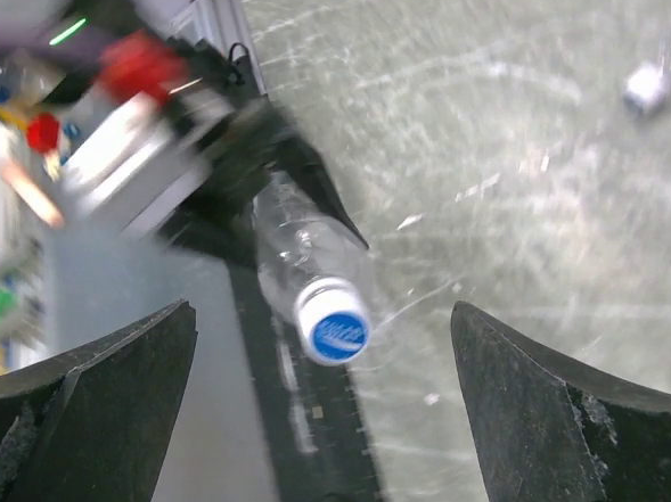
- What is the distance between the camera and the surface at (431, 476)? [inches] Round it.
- 16in
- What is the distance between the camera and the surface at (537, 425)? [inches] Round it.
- 3in
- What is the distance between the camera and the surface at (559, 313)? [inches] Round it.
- 15in
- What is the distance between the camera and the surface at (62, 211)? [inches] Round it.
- 31in
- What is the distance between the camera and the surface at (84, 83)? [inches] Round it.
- 9in
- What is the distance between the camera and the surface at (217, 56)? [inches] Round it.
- 21in
